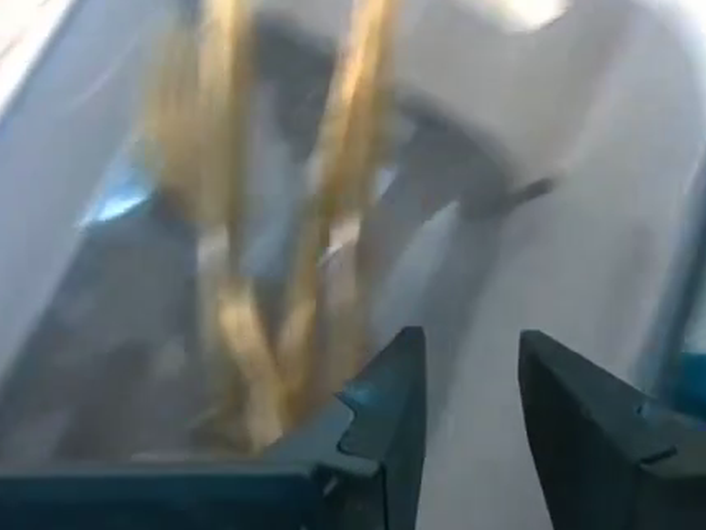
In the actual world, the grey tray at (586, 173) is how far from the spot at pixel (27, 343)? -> That's roughly 19.5 centimetres.
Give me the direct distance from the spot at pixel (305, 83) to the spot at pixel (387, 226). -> Just about 5.5 centimetres.
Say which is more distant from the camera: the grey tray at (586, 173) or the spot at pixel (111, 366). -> The grey tray at (586, 173) is farther.
